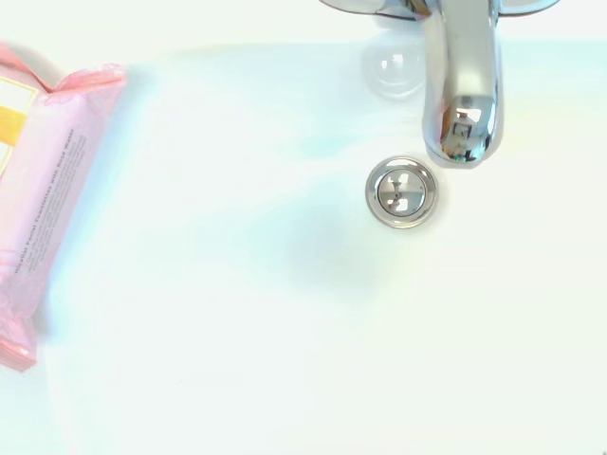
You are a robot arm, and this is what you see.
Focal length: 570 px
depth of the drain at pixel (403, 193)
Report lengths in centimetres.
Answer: 38.0 cm
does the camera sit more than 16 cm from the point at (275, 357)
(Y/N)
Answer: Y
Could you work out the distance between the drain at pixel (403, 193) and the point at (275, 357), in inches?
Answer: 5.5 in
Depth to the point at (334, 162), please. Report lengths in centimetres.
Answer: 38.7 cm
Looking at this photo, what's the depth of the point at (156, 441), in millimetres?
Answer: 376 mm
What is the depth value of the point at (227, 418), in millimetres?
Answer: 376 mm
